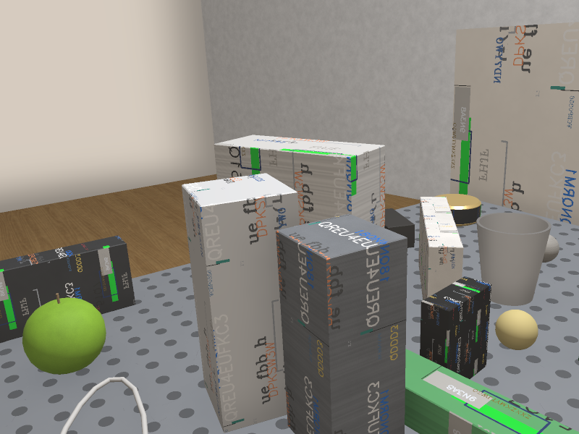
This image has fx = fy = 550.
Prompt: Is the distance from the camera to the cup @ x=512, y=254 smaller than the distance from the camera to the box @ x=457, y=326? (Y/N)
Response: N

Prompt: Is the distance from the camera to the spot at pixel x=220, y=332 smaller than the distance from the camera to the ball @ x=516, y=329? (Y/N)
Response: Y

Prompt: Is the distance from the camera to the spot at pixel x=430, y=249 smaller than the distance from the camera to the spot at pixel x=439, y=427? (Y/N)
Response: N

